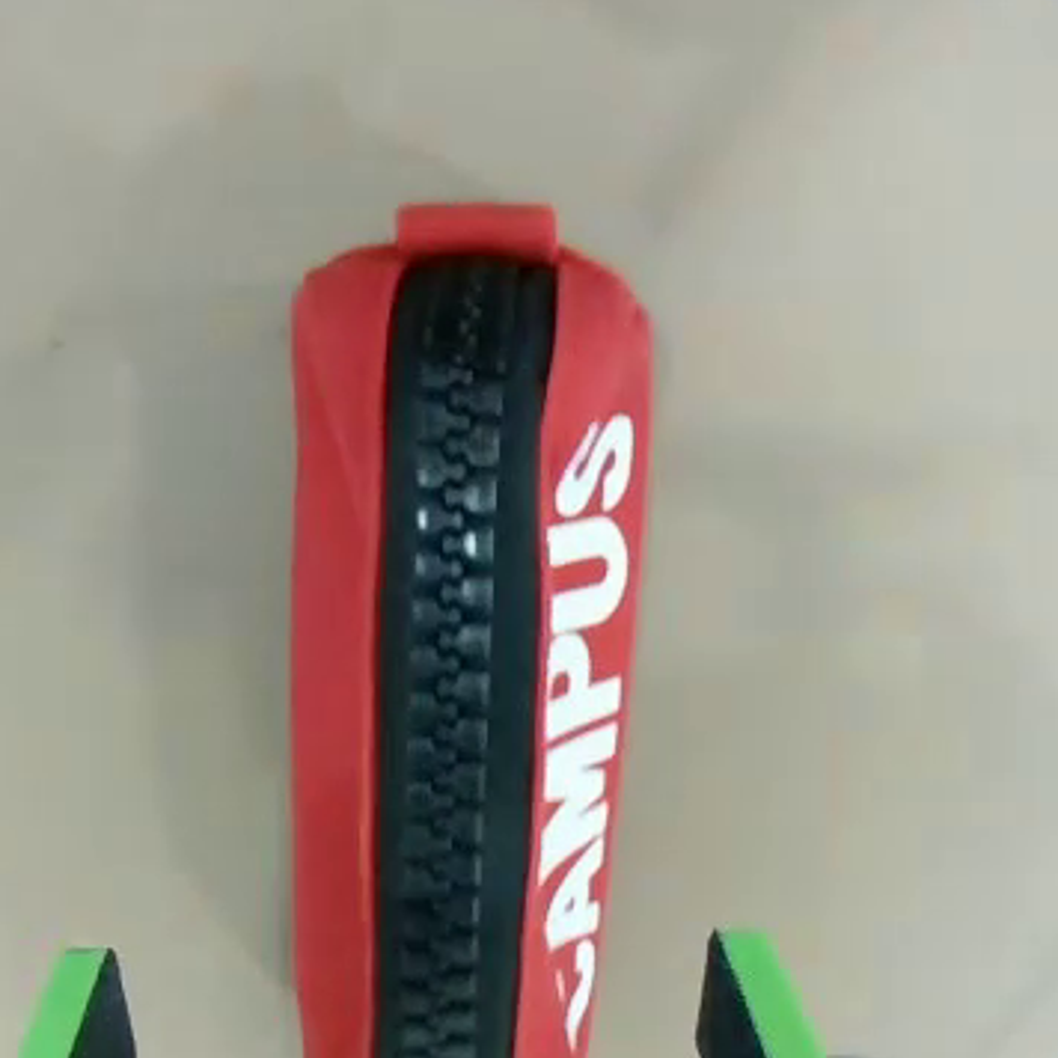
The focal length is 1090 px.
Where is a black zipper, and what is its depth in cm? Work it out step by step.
Pixel: (474, 322)
Edge pixels: (378, 726), (532, 733)
Size in the image = sqrt((532 - 378)**2 + (733 - 726)**2) = 154 px
Physical size ~ 2.6 cm
Distance = focal length * physical size / size in the image = 1090 * 2.6 / 154 = 18.4 cm
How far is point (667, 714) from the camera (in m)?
0.280
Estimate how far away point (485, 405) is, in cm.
17.4
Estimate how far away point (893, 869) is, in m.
0.286
